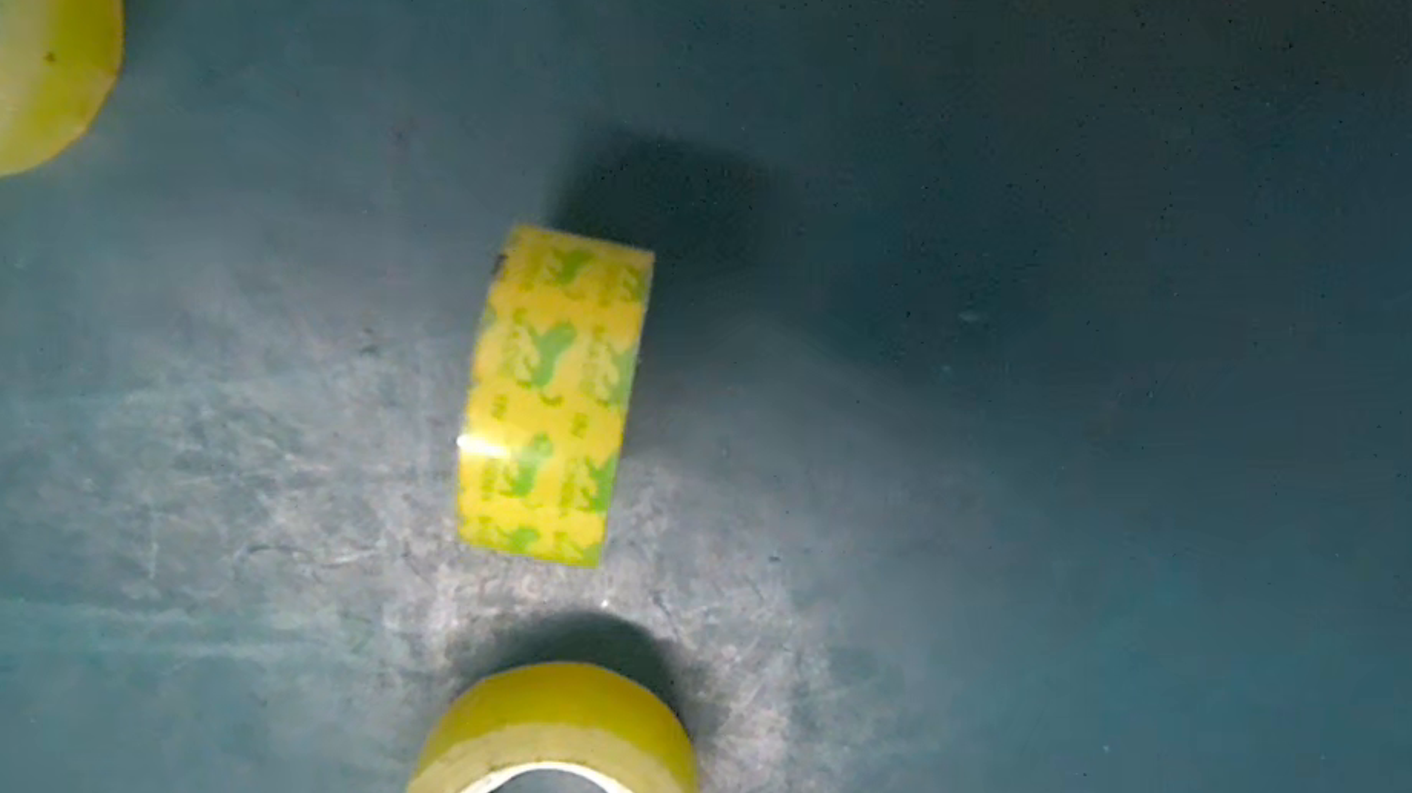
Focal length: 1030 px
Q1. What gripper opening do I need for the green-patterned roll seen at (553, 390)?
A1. ~1.9 cm

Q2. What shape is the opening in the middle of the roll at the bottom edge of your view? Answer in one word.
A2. Round

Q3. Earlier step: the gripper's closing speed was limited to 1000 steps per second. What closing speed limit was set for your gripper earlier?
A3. 1000 steps per second

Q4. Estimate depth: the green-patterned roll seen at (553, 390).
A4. ~12.5 cm

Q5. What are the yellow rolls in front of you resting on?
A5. They are resting on a scuffed blue-grey surface.

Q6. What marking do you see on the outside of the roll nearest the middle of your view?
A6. It has repeated green figures and small dark lettering printed on yellow.

